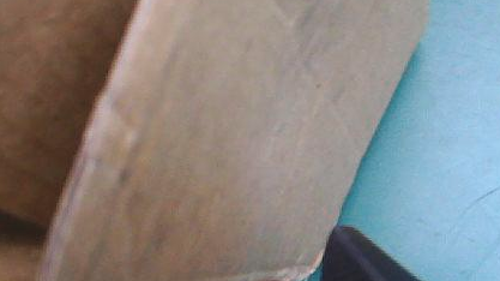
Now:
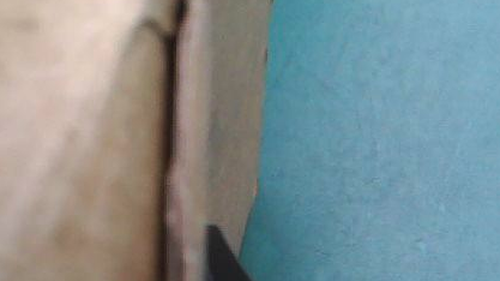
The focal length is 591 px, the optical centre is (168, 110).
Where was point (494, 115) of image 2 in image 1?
out of view
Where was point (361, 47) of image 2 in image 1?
out of view
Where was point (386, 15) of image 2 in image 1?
out of view
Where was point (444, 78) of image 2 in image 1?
out of view
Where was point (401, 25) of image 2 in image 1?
out of view
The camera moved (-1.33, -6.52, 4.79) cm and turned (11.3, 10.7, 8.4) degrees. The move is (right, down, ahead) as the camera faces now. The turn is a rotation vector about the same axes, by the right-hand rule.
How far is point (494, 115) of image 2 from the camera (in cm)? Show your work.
In image 1: out of view, so can't triangulate
Depth ≈ 22.0 cm
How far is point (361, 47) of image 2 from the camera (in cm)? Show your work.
In image 1: out of view, so can't triangulate
Depth ≈ 24.2 cm
